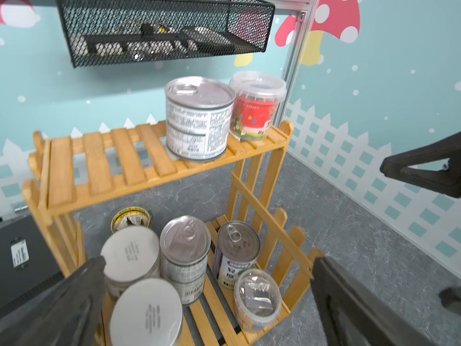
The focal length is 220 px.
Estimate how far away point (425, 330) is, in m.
0.38
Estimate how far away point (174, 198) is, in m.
0.56
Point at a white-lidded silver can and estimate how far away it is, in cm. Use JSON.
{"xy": [147, 313], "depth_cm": 25.7}
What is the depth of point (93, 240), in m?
0.45
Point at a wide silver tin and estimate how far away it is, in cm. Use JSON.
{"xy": [198, 116], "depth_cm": 20.3}
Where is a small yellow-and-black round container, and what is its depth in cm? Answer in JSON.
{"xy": [130, 217], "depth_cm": 49.1}
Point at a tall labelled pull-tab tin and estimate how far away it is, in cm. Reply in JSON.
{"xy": [185, 243], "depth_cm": 31.6}
